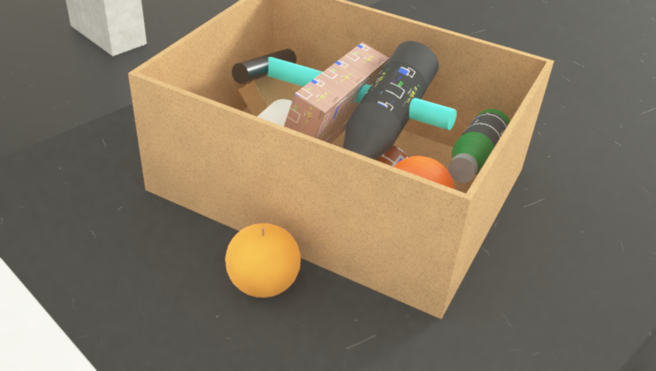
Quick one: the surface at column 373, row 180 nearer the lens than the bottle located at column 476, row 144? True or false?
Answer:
True.
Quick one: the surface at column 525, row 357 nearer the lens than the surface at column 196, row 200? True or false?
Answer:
True.
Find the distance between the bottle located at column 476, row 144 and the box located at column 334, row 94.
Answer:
17.0 cm.
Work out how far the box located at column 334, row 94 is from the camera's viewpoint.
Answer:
79.8 cm.
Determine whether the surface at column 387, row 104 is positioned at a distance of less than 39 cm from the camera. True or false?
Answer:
False.
